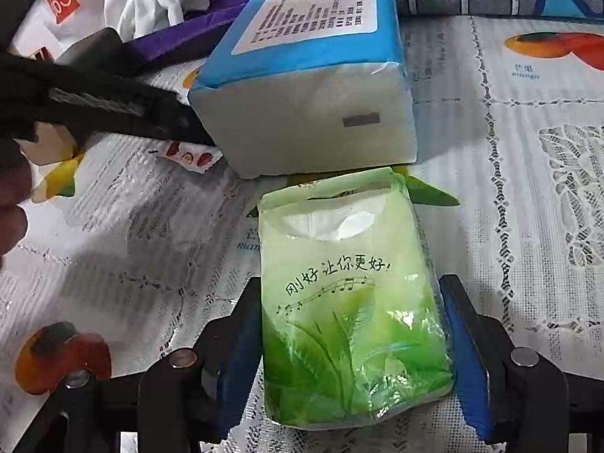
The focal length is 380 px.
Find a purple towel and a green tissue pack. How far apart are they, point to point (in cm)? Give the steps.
Purple towel: at (186, 41), depth ≈ 27.9 cm
Green tissue pack: at (355, 349), depth ≈ 9.4 cm
Difference in the image plane ≈ 22.2 cm
Depth difference = 27.9 - 9.4 = 18.5 cm
Distance = √(difference in the image plane² + depth difference²) = √(22.2² + 18.5²) = 28.9 cm
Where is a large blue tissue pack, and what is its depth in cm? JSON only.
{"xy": [305, 85], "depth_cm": 13.7}
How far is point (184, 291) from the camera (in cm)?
14.2
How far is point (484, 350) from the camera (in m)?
0.078
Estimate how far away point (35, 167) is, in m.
0.261
